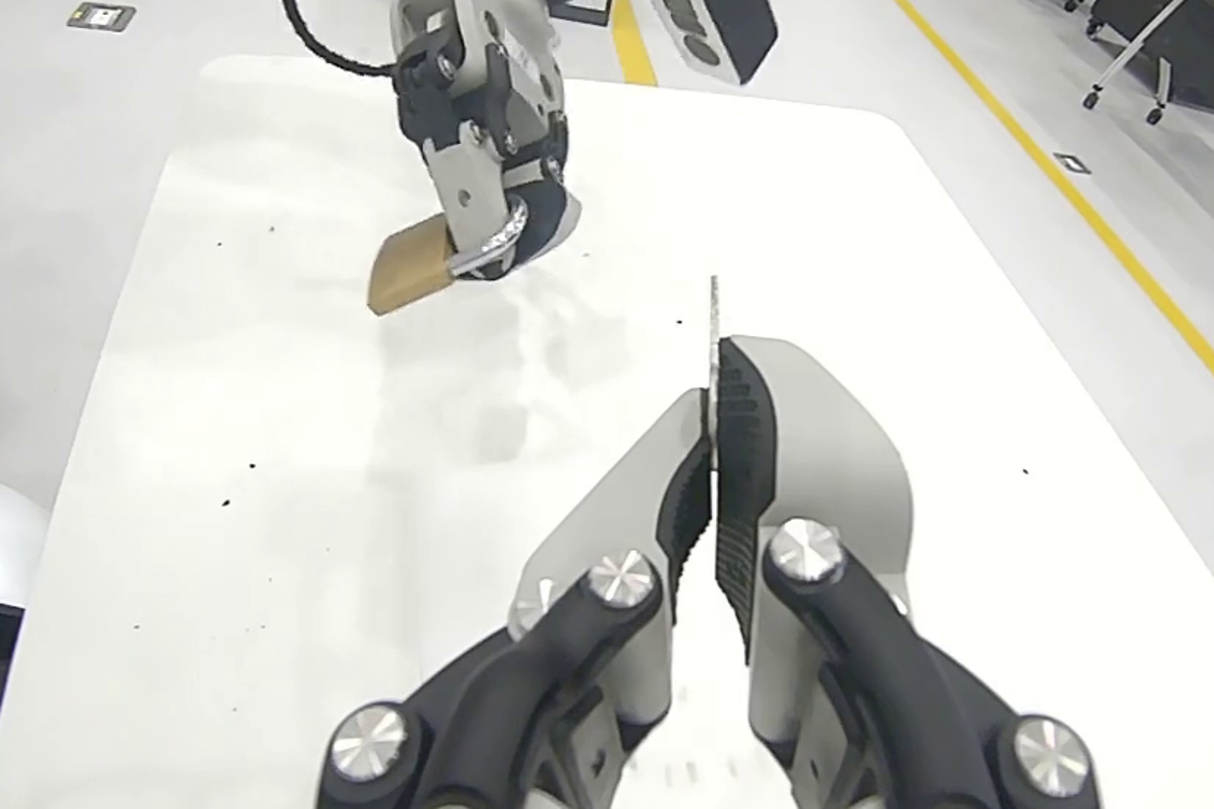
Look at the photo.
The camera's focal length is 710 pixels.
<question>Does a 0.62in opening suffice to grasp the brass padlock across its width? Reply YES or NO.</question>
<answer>NO</answer>
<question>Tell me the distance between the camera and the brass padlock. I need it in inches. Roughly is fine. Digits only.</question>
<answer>10</answer>
